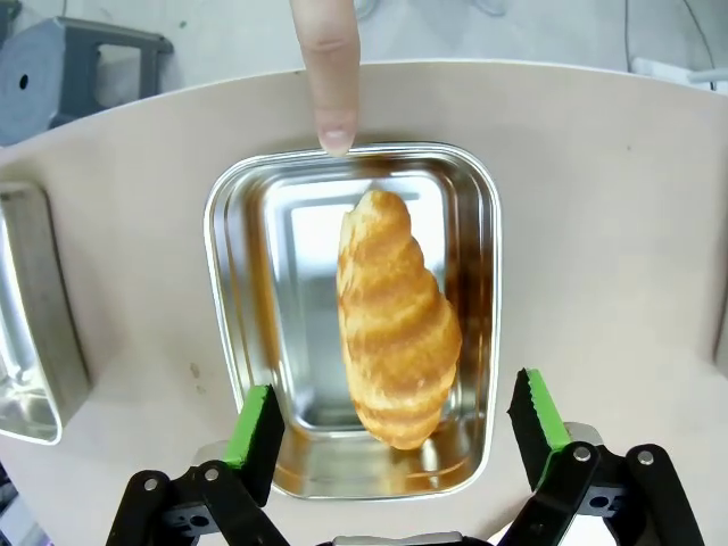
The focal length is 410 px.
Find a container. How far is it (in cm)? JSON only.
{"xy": [276, 207], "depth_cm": 22.0}
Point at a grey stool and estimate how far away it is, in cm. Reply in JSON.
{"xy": [49, 63], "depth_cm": 59.5}
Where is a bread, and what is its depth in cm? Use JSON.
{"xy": [398, 324], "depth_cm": 17.4}
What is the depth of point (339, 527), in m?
0.292
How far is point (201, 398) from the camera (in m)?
0.260
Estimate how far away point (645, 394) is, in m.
0.255
